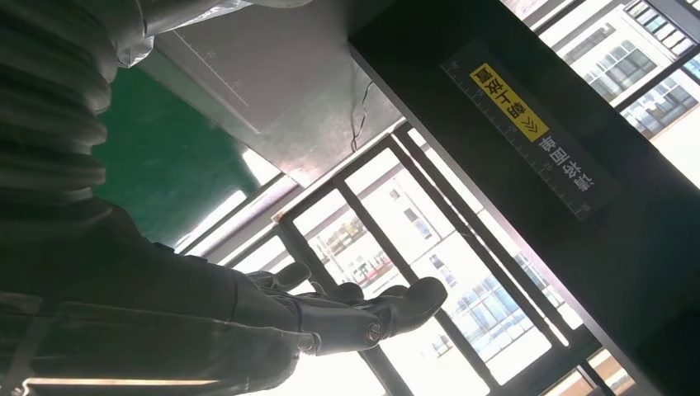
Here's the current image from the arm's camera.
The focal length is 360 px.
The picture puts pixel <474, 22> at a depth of 36.8 centimetres.
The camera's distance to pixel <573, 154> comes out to 33.5 centimetres.
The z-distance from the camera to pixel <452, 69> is 36.5 centimetres.
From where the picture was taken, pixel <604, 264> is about 31.8 centimetres away.
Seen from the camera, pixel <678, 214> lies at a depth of 31.6 centimetres.
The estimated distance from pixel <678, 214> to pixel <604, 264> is 8.0 centimetres.
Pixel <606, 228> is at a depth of 32.2 centimetres.
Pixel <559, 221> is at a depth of 32.8 centimetres.
